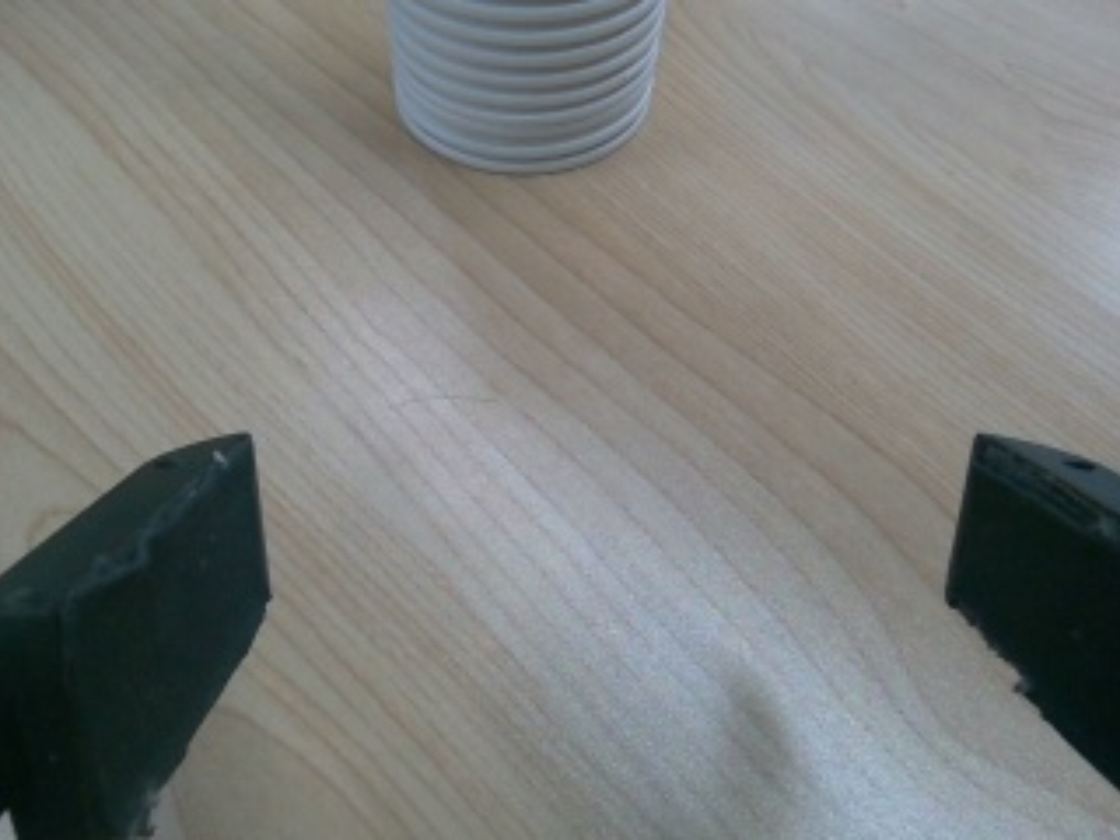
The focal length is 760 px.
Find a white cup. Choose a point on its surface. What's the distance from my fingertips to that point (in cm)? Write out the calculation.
Where the fingertips would meet: at (597, 463), depth ≈ 11.2 cm
White cup: at (519, 71), depth ≈ 17.7 cm
Ahead = object depth - fingertip depth = 17.7 - 11.2 = 6.5 cm
Right of the fingertips ≈ -1.3 cm
Down from the fingertips ≈ -8.7 cm
Distance = √(ahead² + right² + down²) = √(6.5² + (-1.3)² + (-8.7)²) = 10.9 cm
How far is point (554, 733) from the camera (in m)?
0.130
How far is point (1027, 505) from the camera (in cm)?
8.0
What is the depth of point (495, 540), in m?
0.148
